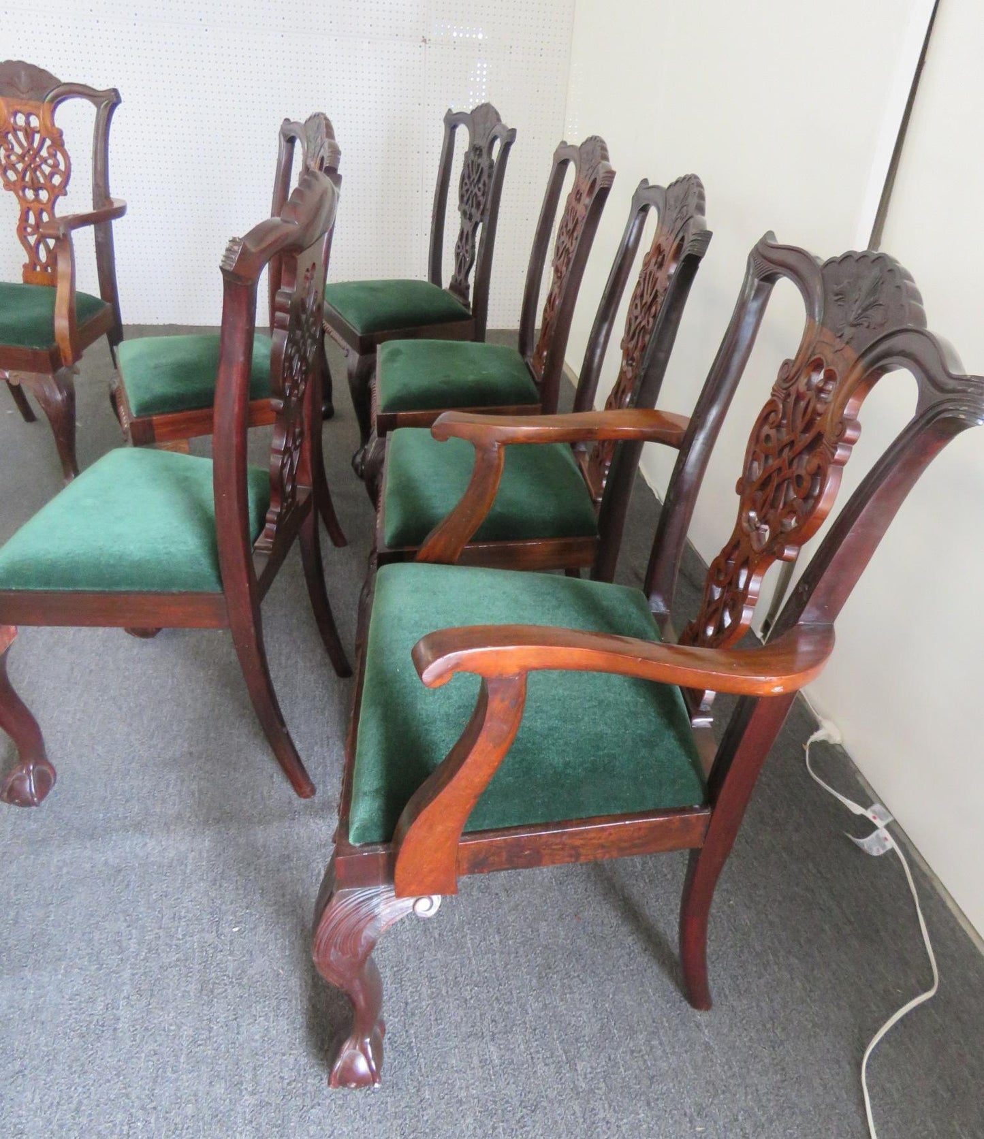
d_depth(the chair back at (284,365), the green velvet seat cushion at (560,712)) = 0.19 m
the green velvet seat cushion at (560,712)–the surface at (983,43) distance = 1.11 m
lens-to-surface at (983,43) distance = 1.42 m
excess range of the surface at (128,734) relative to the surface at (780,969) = 0.31 m
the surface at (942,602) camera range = 1.57 m
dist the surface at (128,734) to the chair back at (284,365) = 0.77 m
